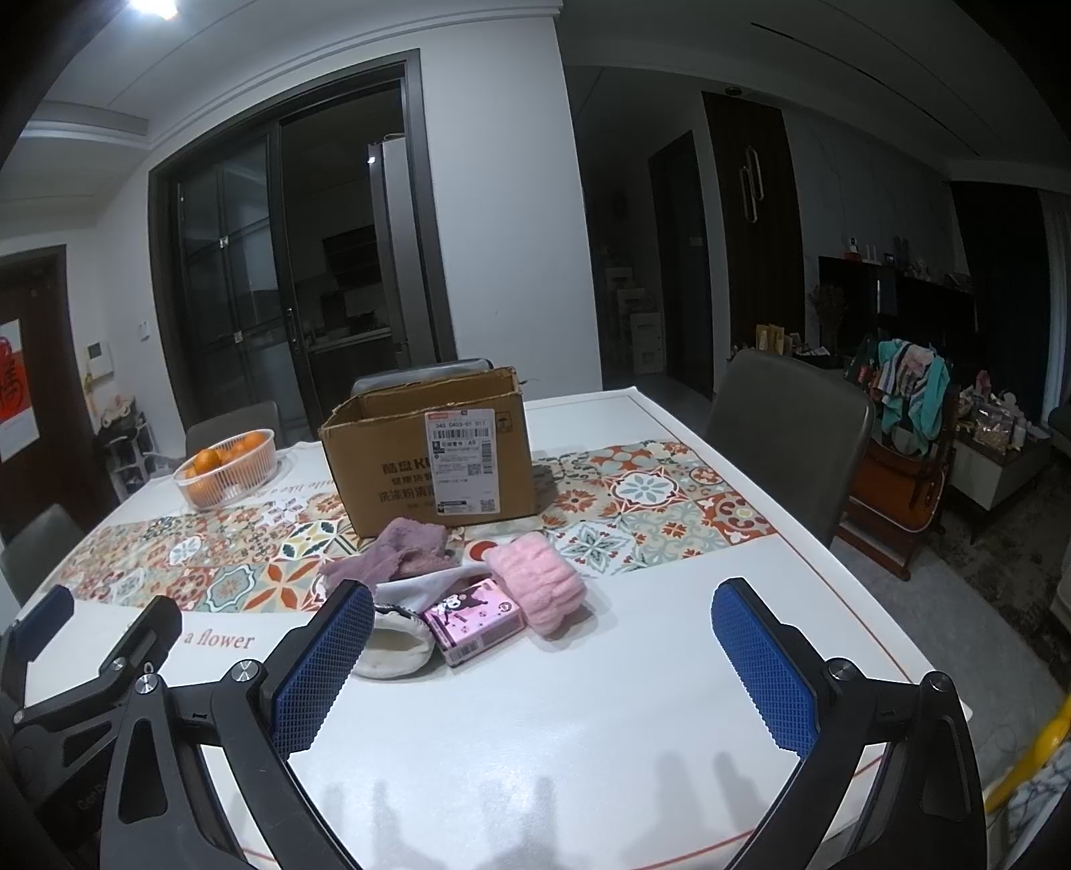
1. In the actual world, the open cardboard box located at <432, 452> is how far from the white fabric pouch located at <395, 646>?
21.3 cm
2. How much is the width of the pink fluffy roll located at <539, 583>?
5.1 cm
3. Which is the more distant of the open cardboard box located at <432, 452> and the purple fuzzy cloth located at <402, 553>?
the open cardboard box
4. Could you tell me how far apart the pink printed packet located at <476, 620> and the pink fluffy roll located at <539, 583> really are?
5.9 cm
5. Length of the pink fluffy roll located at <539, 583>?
7.8 cm
